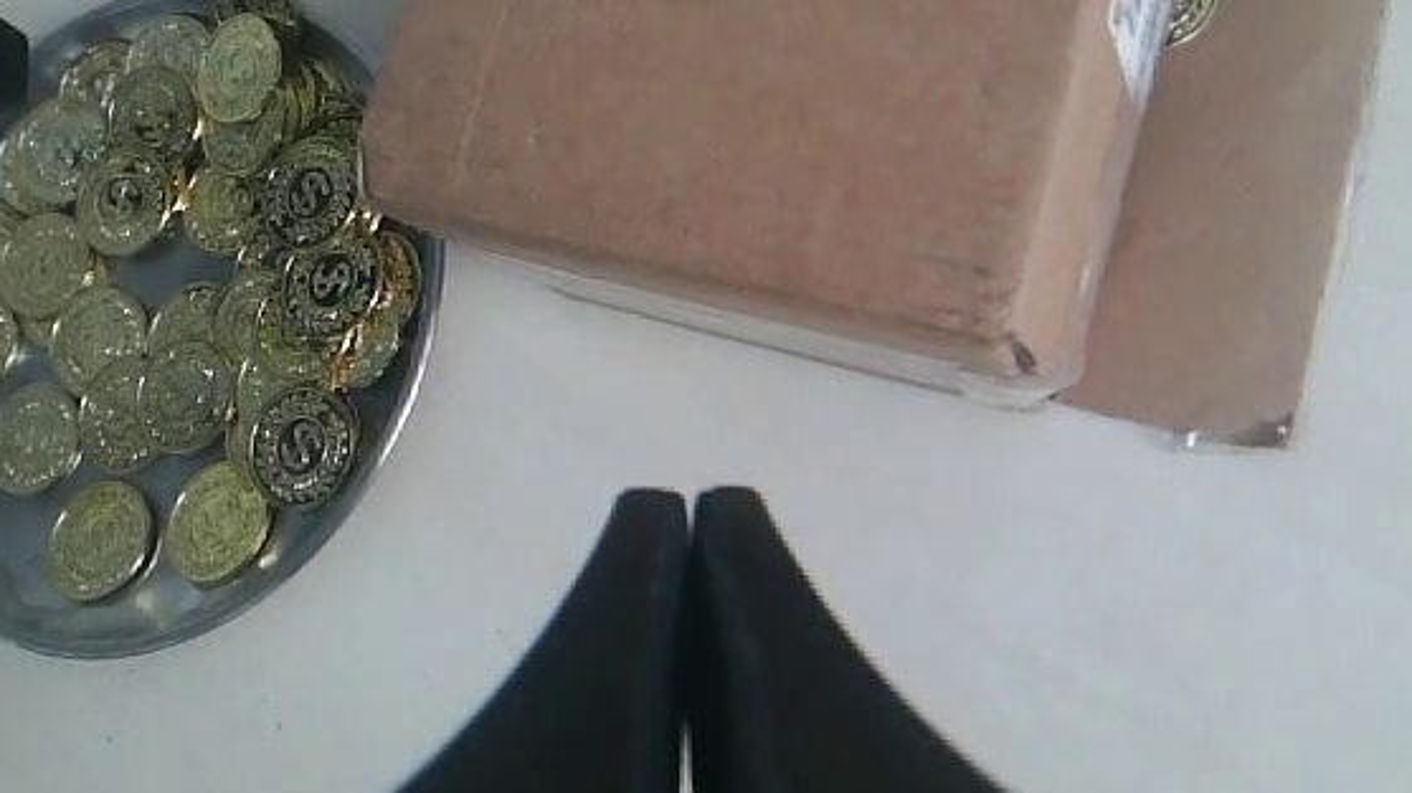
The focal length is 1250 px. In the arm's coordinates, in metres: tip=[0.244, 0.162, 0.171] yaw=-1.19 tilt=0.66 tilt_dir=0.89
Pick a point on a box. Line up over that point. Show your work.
Box: pixel (774, 49)
Where the gripper would land: (957, 539)
Error right in the image ≈ -0.016 m
Error up in the image ≈ 0.087 m
Image right, in the arm's axes = (cos(yaw), sin(yaw)) = (cos(-1.19), sin(-1.19)) = (0.372, -0.928)
Image up, in the arm's axes = (-sin(yaw), cos(yaw)) = (0.928, 0.372)
Move = error right × image right + error up × image up = -0.016 × (0.372, -0.928) + 0.087 × (0.928, 0.372) = (0.075, 0.047) m
New position = tip + move = (0.244, 0.162) + (0.075, 0.047) = (0.319, 0.209) m
Distance to move = √(0.075² + 0.047²) = 0.089 m
Lined up before the move (within 0.02 m)? 0.089 ≥ 0.02, so no
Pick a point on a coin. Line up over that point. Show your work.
Coin: pixel (31, 447)
Where the gripper would land: (957, 539)
Error right in the image ≈ -0.266 m
Error up in the image ≈ 0.021 m
Image right, in the arm's axes = (cos(yaw), sin(yaw)) = (cos(-1.19), sin(-1.19)) = (0.372, -0.928)
Image up, in the arm's axes = (-sin(yaw), cos(yaw)) = (0.928, 0.372)
Move = error right × image right + error up × image up = -0.266 × (0.372, -0.928) + 0.021 × (0.928, 0.372) = (-0.079, 0.255) m
New position = tip + move = (0.244, 0.162) + (-0.079, 0.255) = (0.165, 0.417) m
Distance to move = √((-0.079)² + 0.255²) = 0.267 m
Lined up before the move (within 0.02 m)? 0.267 ≥ 0.02, so no
